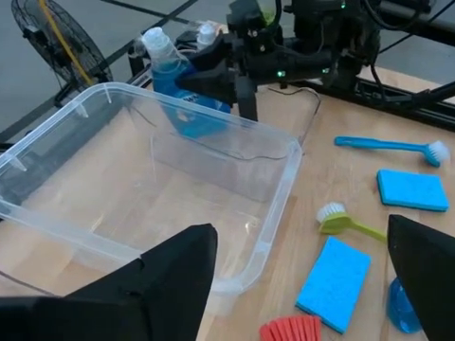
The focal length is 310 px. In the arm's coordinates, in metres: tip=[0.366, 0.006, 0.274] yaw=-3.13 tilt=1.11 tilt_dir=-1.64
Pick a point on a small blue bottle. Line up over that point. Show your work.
Small blue bottle: pixel (399, 309)
Where the gripper would land: below the image
Error right in the image ≈ 0.179 m
Error up in the image ≈ 0.065 m
Image right, in the arm's axes = (cos(yaw), sin(yaw)) = (cos(-3.13), sin(-3.13)) = (-1.000, -0.012)
Image up, in the arm's axes = (-sin(yaw), cos(yaw)) = (0.012, -1.000)
Move = error right * image right + error up * image up = 0.179 * (-1.000, -0.012) + 0.065 * (0.012, -1.000) = (-0.178, -0.067) m
Goal = tip + move = (0.366, 0.006) + (-0.178, -0.067) = (0.188, -0.061) m
Distance to move = sqrt((-0.178)^2 + (-0.067)^2) = 0.190 m
Lined up already (within 0.02 m)? 0.190 >= 0.02, so no
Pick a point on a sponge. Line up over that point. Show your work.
Sponge: pixel (328, 296)
Where the gripper would land: below the image
Error right in the image ≈ 0.097 m
Error up in the image ≈ 0.079 m
Image right, in the arm's axes = (cos(yaw), sin(yaw)) = (cos(-3.13), sin(-3.13)) = (-1.000, -0.012)
Image up, in the arm's axes = (-sin(yaw), cos(yaw)) = (0.012, -1.000)
Move = error right * image right + error up * image up = 0.097 * (-1.000, -0.012) + 0.079 * (0.012, -1.000) = (-0.096, -0.080) m
Goal = tip + move = (0.366, 0.006) + (-0.096, -0.080) = (0.270, -0.074) m
Distance to move = sqrt((-0.096)^2 + (-0.080)^2) = 0.125 m
Lined up already (within 0.02 m)? 0.125 >= 0.02, so no
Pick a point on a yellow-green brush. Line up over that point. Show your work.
Yellow-green brush: pixel (335, 219)
Where the gripper would land: below the image
Error right in the image ≈ 0.112 m
Error up in the image ≈ 0.176 m
Image right, in the arm's axes = (cos(yaw), sin(yaw)) = (cos(-3.13), sin(-3.13)) = (-1.000, -0.012)
Image up, in the arm's axes = (-sin(yaw), cos(yaw)) = (0.012, -1.000)
Move = error right * image right + error up * image up = 0.112 * (-1.000, -0.012) + 0.176 * (0.012, -1.000) = (-0.110, -0.177) m
Goal = tip + move = (0.366, 0.006) + (-0.110, -0.177) = (0.256, -0.171) m
Distance to move = sqrt((-0.110)^2 + (-0.177)^2) = 0.208 m
Lined up already (within 0.02 m)? 0.208 >= 0.02, so no
